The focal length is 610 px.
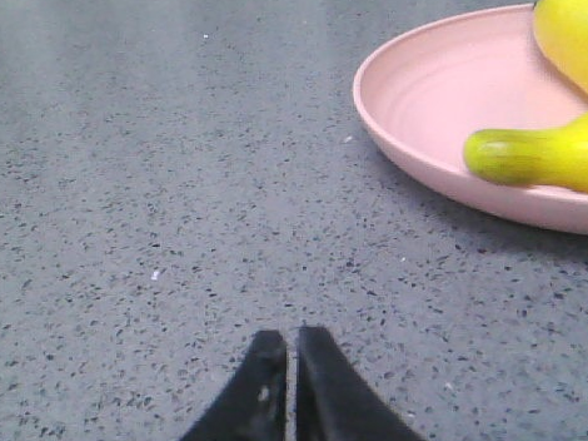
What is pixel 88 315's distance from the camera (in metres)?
0.206

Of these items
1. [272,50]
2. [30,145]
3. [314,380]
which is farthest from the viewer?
[272,50]

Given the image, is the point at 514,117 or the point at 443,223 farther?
the point at 514,117

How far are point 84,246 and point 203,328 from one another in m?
0.072

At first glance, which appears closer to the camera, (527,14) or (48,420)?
(48,420)

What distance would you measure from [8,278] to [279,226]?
0.102 metres

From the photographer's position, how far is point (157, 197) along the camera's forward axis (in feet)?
0.873

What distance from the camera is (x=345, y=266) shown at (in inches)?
8.55

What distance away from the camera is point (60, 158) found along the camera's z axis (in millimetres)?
305

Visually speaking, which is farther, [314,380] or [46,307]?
[46,307]

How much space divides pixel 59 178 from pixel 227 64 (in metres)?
0.153

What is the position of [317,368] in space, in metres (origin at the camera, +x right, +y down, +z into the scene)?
(0.004, 0.024, 0.098)

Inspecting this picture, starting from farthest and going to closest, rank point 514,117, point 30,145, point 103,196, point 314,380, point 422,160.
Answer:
1. point 30,145
2. point 514,117
3. point 103,196
4. point 422,160
5. point 314,380

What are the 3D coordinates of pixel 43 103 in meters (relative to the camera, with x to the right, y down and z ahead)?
(-0.149, -0.069, 0.367)

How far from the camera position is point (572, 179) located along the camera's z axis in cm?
19.1

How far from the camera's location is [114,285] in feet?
0.717

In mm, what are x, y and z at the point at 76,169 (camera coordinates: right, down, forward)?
(-103, -24, 294)

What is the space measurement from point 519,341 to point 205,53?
1.011 ft

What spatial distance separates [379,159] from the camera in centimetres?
27.8

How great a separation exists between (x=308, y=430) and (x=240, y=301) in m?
0.110

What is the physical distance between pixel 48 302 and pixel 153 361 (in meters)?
0.052

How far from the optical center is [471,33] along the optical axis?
0.343m

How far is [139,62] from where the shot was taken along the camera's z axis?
41.5 cm
